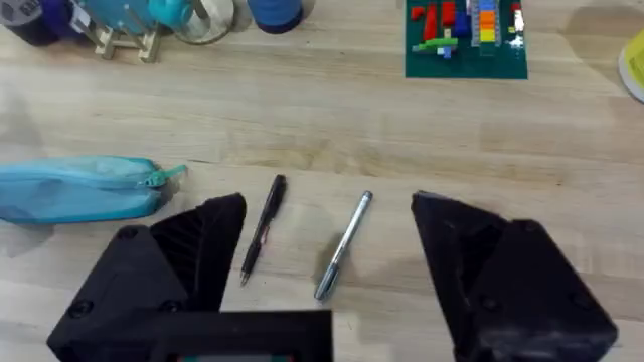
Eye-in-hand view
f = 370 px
Q1. Report the depth value at the spot at pixel x=104, y=101. Round it.
A1. 53 cm

Q2. Depth reading at the spot at pixel x=524, y=116? Round it.
A2. 47 cm

Q3. Guess how far the spot at pixel x=145, y=94 is from the lens. Round it.
A3. 53 cm

Q4. From the camera, how far is the spot at pixel x=38, y=27? Round it.
A4. 54 cm

Q5. Along the viewing direction, how far away is the spot at pixel x=86, y=148? Round it.
A5. 51 cm

Q6. Camera-to-spot at pixel x=61, y=219 range? Round it.
A6. 47 cm

Q7. Depth reading at the spot at pixel x=369, y=150? Round it.
A7. 48 cm

